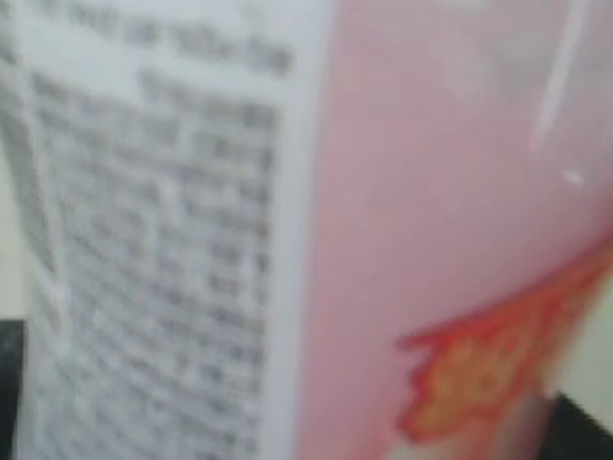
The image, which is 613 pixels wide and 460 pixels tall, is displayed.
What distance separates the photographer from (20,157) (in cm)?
24.7

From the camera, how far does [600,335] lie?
260 mm

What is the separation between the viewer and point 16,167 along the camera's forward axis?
0.815ft

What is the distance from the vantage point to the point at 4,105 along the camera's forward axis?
24.2 centimetres
